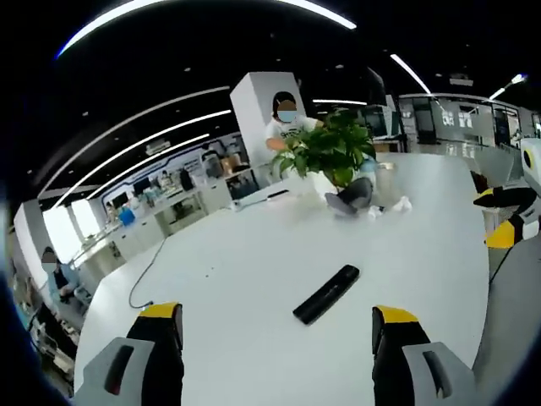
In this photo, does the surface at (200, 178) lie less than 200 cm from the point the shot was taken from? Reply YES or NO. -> NO.
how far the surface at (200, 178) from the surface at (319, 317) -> ~317.4 cm.
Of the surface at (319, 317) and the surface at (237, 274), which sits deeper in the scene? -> The surface at (237, 274).
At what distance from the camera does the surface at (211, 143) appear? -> ~475.3 cm.
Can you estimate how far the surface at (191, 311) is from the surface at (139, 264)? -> ~58.3 cm.
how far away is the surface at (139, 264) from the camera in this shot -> ~66.4 cm.
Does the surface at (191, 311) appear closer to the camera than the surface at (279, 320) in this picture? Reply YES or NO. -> NO.
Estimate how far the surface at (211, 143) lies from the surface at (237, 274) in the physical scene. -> ~529.9 cm.
